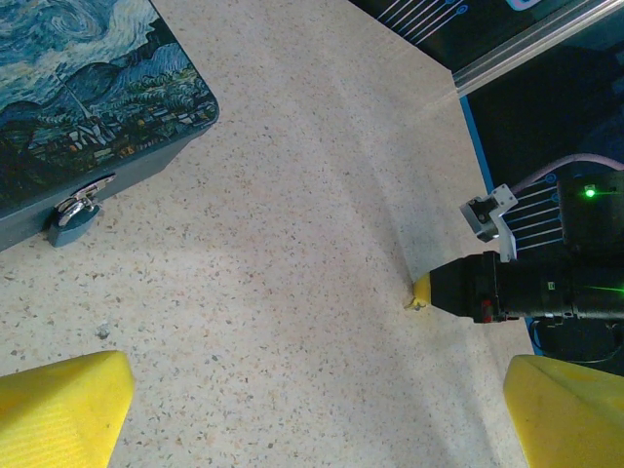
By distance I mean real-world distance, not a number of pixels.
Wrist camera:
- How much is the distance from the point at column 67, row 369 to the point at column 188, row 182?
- About 22 centimeters
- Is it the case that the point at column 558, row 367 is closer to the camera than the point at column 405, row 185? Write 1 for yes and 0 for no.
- 1
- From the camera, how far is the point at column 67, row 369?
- About 8 centimeters
